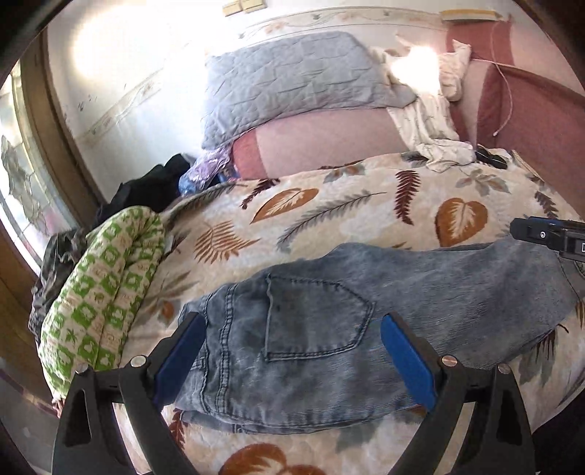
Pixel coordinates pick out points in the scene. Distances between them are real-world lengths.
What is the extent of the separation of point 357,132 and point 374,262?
17.89 inches

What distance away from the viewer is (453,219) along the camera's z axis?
1.089 ft

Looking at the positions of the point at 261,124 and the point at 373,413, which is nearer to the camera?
the point at 373,413

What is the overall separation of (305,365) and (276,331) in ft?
0.157

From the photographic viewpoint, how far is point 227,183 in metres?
0.603

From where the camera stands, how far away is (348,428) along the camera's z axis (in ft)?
0.536

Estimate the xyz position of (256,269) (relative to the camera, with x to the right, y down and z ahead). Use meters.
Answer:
(-0.060, 0.031, 0.379)

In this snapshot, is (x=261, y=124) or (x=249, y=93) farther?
(x=261, y=124)

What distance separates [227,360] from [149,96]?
1.072 metres

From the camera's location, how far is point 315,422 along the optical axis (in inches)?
6.04

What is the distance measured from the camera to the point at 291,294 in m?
0.267

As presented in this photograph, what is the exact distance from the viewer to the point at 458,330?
7.26 inches

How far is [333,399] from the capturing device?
167 mm

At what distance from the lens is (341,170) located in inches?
22.33

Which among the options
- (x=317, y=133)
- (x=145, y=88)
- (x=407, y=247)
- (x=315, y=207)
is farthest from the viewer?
(x=145, y=88)

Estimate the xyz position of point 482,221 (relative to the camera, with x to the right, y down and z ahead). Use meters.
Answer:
(0.358, -0.056, 0.301)

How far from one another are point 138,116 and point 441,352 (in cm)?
125.1

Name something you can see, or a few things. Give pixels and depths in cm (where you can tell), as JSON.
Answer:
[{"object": "green quilt roll", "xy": [99, 289]}, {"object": "leaf-print blanket", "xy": [328, 219], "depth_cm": 42.8}]
